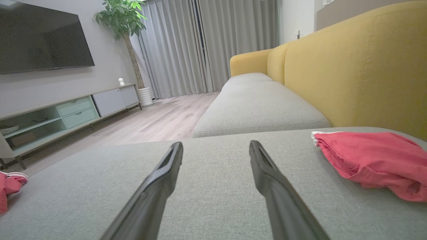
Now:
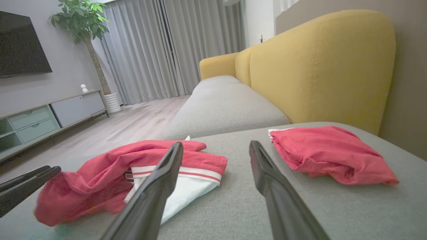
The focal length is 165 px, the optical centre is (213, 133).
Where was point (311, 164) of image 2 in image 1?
[368, 174]
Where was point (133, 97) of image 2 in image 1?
[164, 92]
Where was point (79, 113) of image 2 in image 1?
[116, 105]
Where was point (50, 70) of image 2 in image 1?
[93, 64]
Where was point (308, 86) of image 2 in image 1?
[356, 87]
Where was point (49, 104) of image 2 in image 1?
[91, 94]
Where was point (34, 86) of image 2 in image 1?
[79, 78]
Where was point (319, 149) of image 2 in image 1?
[378, 158]
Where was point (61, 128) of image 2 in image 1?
[100, 117]
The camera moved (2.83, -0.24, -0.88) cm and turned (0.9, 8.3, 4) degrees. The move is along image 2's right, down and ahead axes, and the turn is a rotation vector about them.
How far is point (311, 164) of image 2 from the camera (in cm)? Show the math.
In image 1: (368, 174)
Lens distortion: too large to triangulate
Depth ≈ 23.8 cm
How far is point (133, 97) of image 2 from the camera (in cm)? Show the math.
In image 1: (164, 92)
Lens distortion: small
Without the rotation = (164, 92) rotated by (-0.9, -8.3, -4) degrees = (134, 97)
Parallax in x = 134 - 133 = 1 px, too small to triangulate
Depth ≈ 378.8 cm
